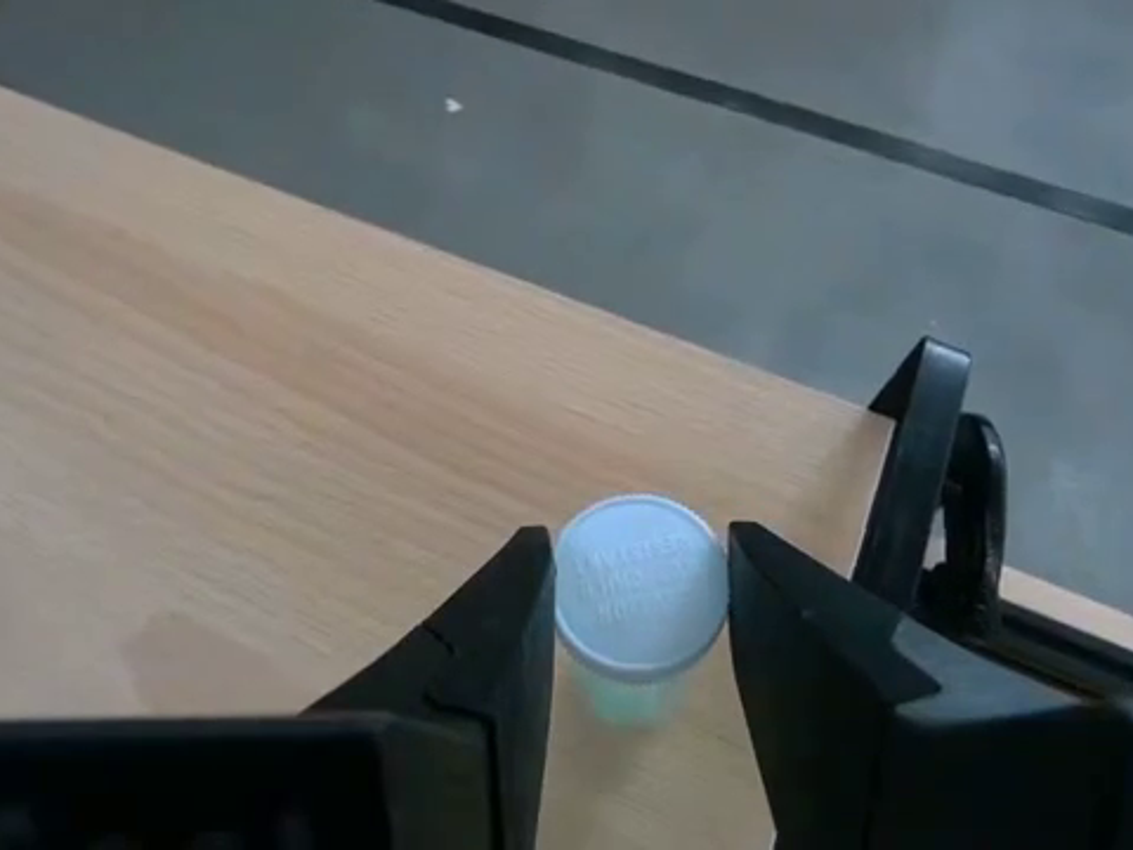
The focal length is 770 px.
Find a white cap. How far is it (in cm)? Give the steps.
Location: (643, 582)
Edge pixels: (642, 494), (642, 681)
Span in pixels = 681 − 494 = 187 px
Actual span ≈ 2.5 cm
Distance = focal length × actual span ÷ span in pixels = 770 × 2.5 ÷ 187 = 10.3 cm
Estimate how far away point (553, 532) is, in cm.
18.3
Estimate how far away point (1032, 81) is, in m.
1.739
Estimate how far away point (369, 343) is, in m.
0.206
